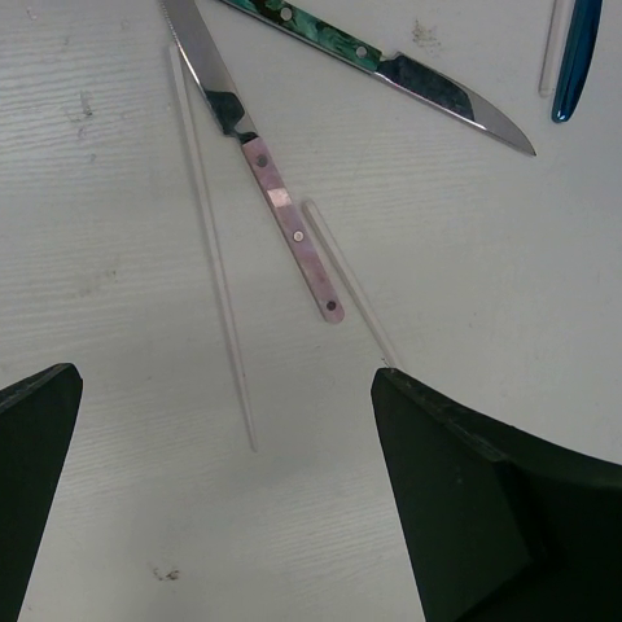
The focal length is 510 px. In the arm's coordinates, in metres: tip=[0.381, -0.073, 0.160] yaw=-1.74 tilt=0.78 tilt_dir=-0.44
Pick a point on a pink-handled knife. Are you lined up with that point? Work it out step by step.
Pink-handled knife: pixel (283, 213)
Where the gripper would land, going straight down: (171, 314)
Gap right in the image ≈ 0.062 m
Gap up in the image ≈ 0.057 m
Image right, in the arm's axes = (cos(yaw), sin(yaw)) = (cos(-1.74), sin(-1.74)) = (-0.168, -0.986)
Image up, in the arm's axes = (-sin(yaw), cos(yaw)) = (0.986, -0.168)
Move = gap right · image right + gap up · image up = 0.062 · (-0.168, -0.986) + 0.057 · (0.986, -0.168) = (0.046, -0.071) m
Goal = tip + move = (0.381, -0.073) + (0.046, -0.071) = (0.427, -0.144) m
Distance to move = √(0.046² + (-0.071)²) = 0.085 m
Lined up (within 0.02 m)? 0.085 ≥ 0.02, so no
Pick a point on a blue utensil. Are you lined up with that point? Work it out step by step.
Blue utensil: pixel (581, 58)
Where the gripper would land, going straight down: (171, 314)
Gap right in the image ≈ 0.251 m
Gap up in the image ≈ 0.154 m
Image right, in the arm's axes = (cos(yaw), sin(yaw)) = (cos(-1.74), sin(-1.74)) = (-0.168, -0.986)
Image up, in the arm's axes = (-sin(yaw), cos(yaw)) = (0.986, -0.168)
Move = gap right · image right + gap up · image up = 0.251 · (-0.168, -0.986) + 0.154 · (0.986, -0.168) = (0.110, -0.273) m
Goal = tip + move = (0.381, -0.073) + (0.110, -0.273) = (0.491, -0.346) m
Distance to move = √(0.110² + (-0.273)²) = 0.294 m
Lined up (within 0.02 m)? 0.294 ≥ 0.02, so no
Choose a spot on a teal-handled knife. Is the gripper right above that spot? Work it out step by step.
Teal-handled knife: pixel (380, 58)
Where the gripper would land, going straight down: (171, 314)
Gap right in the image ≈ 0.116 m
Gap up in the image ≈ 0.143 m
Image right, in the arm's axes = (cos(yaw), sin(yaw)) = (cos(-1.74), sin(-1.74)) = (-0.168, -0.986)
Image up, in the arm's axes = (-sin(yaw), cos(yaw)) = (0.986, -0.168)
Move = gap right · image right + gap up · image up = 0.116 · (-0.168, -0.986) + 0.143 · (0.986, -0.168) = (0.122, -0.138) m
Goal = tip + move = (0.381, -0.073) + (0.122, -0.138) = (0.503, -0.211) m
Distance to move = √(0.122² + (-0.138)²) = 0.184 m
Lined up (within 0.02 m)? 0.184 ≥ 0.02, so no
